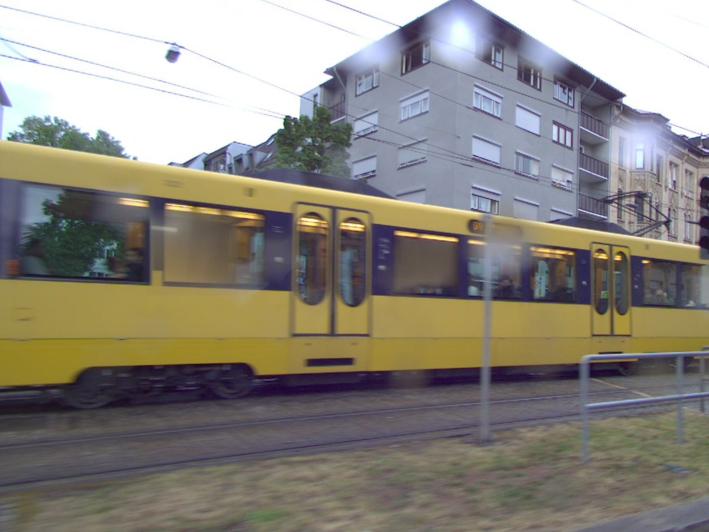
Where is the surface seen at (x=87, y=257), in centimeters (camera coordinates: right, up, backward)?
(-354, 10, -775)

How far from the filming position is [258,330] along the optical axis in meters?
8.70

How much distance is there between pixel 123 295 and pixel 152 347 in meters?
0.79

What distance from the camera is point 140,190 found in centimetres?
811

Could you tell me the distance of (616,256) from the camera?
1319cm

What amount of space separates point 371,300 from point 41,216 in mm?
4953

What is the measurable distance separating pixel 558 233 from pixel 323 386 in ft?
20.4

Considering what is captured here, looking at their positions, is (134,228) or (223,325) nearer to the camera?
(223,325)

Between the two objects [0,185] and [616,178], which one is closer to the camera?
[0,185]

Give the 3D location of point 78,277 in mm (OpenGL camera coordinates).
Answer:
(-3629, -160, -7664)

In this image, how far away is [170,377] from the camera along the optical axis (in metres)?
8.25

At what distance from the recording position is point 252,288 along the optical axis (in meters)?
8.74

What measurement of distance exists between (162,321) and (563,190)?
32.2 meters

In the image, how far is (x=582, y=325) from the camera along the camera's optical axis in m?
12.1

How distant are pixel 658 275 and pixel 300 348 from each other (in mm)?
12858

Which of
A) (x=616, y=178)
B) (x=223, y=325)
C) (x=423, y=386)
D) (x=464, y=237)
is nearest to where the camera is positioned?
(x=223, y=325)

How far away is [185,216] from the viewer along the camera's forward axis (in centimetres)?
1063

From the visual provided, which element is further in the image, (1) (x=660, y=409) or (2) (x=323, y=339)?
(2) (x=323, y=339)

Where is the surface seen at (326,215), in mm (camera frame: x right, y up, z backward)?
(-441, 806, -9372)

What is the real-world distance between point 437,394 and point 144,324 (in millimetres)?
5251

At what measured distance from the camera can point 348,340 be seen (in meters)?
9.41

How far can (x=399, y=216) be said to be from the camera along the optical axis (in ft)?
33.1

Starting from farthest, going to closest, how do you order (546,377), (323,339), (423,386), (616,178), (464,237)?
1. (616,178)
2. (546,377)
3. (464,237)
4. (423,386)
5. (323,339)
